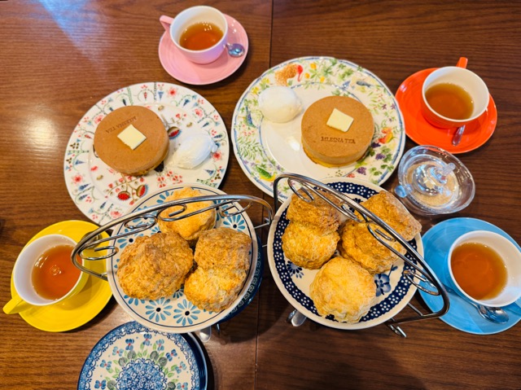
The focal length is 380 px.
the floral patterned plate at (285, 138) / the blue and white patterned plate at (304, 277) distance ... 252 mm
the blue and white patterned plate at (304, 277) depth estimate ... 452 mm
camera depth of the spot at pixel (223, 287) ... 410 mm
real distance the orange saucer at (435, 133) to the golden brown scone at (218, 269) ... 409 mm
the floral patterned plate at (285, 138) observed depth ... 620 mm
